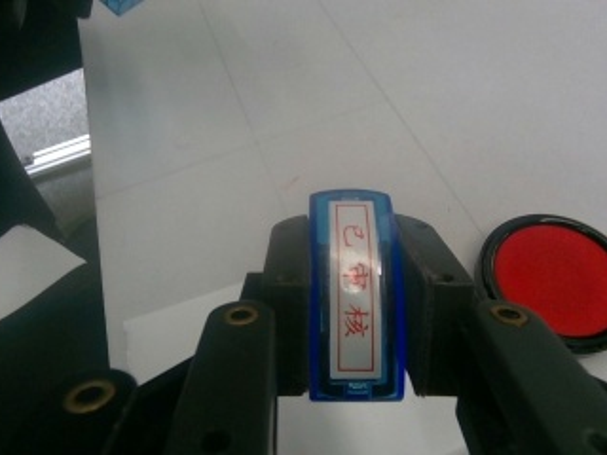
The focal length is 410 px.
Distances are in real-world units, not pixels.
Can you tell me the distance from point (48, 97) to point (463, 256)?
1.692 metres

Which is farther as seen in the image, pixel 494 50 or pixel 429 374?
pixel 494 50

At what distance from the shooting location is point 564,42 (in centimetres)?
28.2

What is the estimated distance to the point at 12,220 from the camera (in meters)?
0.423

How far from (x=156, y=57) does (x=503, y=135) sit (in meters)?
0.263

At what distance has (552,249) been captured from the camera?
192mm

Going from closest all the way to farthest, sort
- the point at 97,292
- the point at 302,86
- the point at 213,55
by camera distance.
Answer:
the point at 97,292, the point at 302,86, the point at 213,55

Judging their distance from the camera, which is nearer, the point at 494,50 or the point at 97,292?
the point at 97,292

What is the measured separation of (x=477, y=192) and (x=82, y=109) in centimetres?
151.3

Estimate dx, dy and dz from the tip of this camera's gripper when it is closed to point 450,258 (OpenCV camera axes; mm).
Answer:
(18, 0, -32)

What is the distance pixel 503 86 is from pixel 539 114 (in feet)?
0.103

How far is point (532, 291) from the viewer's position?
0.183 meters

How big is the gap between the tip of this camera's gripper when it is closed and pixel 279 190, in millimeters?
139

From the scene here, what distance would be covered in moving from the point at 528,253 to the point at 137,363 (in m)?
0.195

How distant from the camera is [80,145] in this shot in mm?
1334

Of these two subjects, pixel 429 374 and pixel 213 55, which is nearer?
pixel 429 374

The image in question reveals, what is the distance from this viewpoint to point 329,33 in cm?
31.7

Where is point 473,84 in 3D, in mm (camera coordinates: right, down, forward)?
(114, -96, 272)

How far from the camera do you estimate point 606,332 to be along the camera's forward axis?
17.0 cm

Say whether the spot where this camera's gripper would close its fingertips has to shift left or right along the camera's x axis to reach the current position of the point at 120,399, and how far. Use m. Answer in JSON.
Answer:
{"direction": "left", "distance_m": 0.036}

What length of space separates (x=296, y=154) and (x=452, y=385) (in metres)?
0.200

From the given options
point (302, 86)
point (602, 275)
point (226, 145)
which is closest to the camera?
point (602, 275)

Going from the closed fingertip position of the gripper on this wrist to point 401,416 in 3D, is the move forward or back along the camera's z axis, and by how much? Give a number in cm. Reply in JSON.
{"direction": "forward", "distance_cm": 6.2}

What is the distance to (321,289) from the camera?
0.084 m

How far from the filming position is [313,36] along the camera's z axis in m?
0.318

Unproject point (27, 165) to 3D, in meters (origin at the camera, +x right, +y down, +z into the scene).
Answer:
(-0.878, -0.196, 1.323)

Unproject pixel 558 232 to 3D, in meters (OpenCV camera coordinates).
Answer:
(0.124, 0.002, 0.196)
